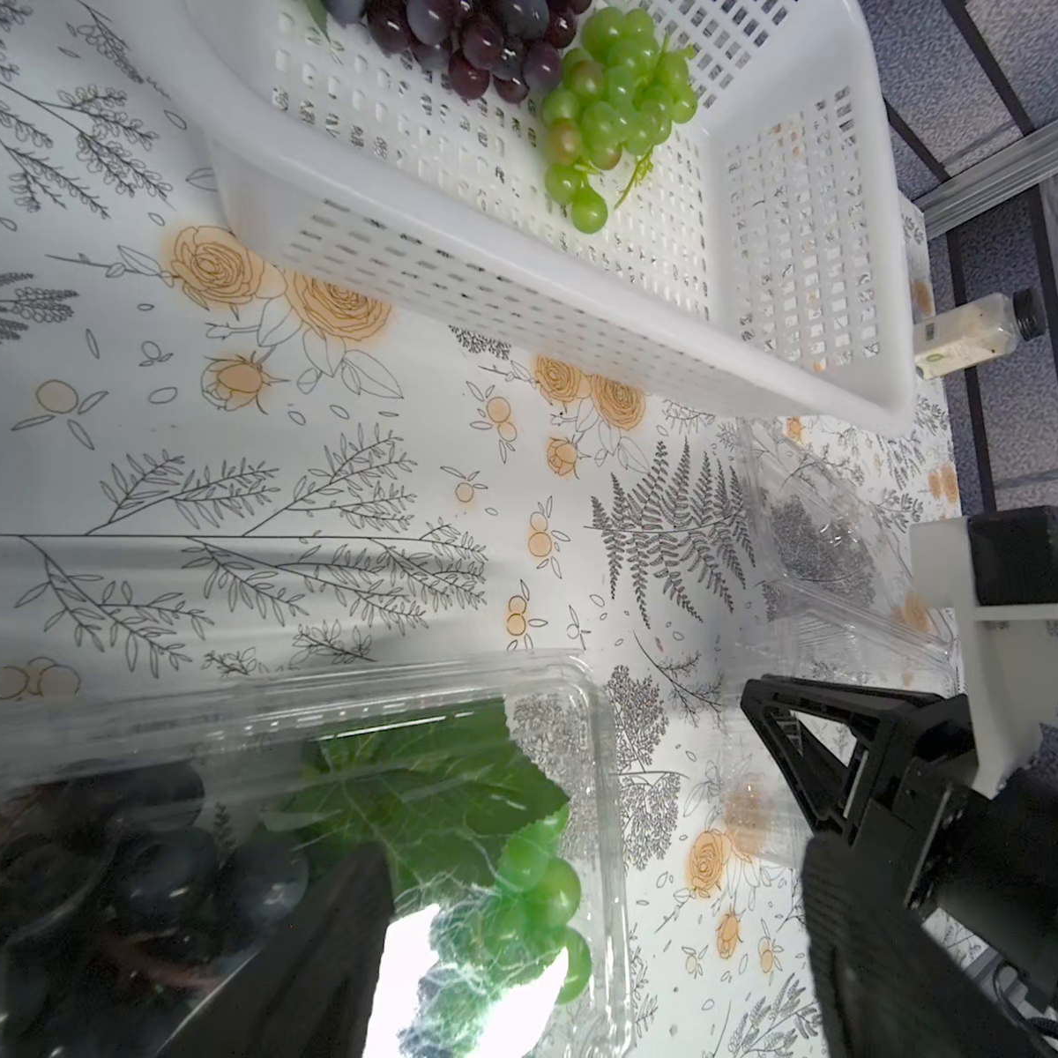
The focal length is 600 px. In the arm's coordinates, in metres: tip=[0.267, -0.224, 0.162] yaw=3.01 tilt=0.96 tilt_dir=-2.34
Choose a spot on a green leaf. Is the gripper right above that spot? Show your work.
Green leaf: pixel (430, 789)
Spot straight below the gripper: (361, 788)
Gap right in the picture ≈ 0.017 m
Gap up in the picture ≈ -0.001 m
Picture right, in the arm's axes = (cos(yaw), sin(yaw)) = (cos(3.01), sin(3.01)) = (-0.991, 0.131)
Picture up, in the arm's axes = (-sin(yaw), cos(yaw)) = (-0.131, -0.991)
Move = gap right * picture right + gap up * picture up = 0.017 * (-0.991, 0.131) + (-0.001) * (-0.131, -0.991) = (-0.017, 0.003) m
Goal = tip + move = (0.267, -0.224) + (-0.017, 0.003) = (0.250, -0.221) m
Length of the move = sqrt((-0.017)^2 + 0.003^2) = 0.017 m
Lined up (within 0.02 m)? 0.017 < 0.02, so yes
